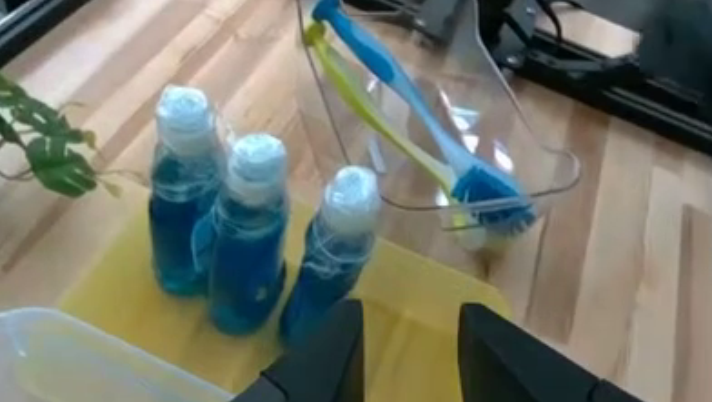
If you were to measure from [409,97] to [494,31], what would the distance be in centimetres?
19.5

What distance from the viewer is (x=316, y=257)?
32.8 cm

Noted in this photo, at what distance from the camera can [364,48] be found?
52.2 centimetres

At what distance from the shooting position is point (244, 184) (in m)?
0.311

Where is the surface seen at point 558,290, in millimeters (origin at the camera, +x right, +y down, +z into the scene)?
(172, 76, 493)

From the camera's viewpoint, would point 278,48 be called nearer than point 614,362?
No

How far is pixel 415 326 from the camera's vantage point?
44.7cm

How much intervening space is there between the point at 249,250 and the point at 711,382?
39.1 centimetres

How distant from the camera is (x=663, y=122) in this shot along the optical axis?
640mm

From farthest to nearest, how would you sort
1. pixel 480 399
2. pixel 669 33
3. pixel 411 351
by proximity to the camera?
1. pixel 411 351
2. pixel 669 33
3. pixel 480 399

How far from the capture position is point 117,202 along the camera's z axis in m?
0.465

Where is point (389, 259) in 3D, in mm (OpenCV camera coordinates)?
(28, 48, 480)

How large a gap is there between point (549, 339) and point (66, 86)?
466mm

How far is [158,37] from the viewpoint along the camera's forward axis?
59.0 centimetres

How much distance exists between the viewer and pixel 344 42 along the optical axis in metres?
0.541

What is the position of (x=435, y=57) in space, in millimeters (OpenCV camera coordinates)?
(87, -157, 654)

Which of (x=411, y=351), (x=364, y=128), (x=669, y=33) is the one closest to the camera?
(x=669, y=33)

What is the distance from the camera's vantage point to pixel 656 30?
0.232 m

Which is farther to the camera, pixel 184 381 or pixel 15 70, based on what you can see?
pixel 15 70

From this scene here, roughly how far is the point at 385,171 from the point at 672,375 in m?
0.293

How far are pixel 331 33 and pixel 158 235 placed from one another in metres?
0.254

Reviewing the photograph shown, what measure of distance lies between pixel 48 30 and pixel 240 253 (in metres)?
0.371

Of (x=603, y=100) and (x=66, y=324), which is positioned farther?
(x=603, y=100)
